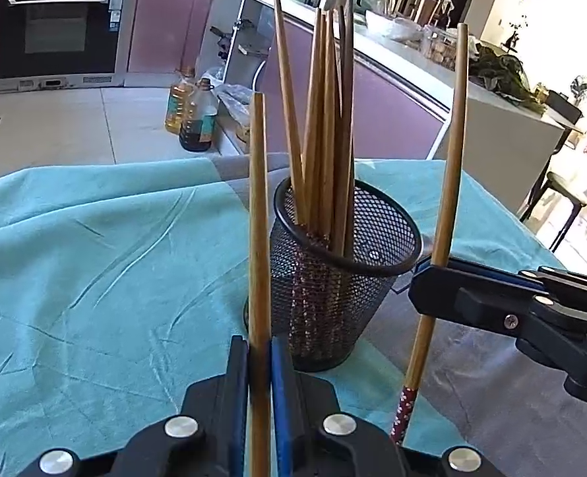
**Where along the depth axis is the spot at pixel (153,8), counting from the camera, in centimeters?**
Looks like 186cm.

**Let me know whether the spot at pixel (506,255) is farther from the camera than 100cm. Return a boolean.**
false

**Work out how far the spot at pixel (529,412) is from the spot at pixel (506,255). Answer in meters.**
Just about 0.21m.

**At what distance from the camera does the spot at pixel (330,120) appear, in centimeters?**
The depth is 23cm.

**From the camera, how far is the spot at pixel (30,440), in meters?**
It's roughly 0.15m from the lens.

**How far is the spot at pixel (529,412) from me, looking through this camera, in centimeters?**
It's 26cm away.

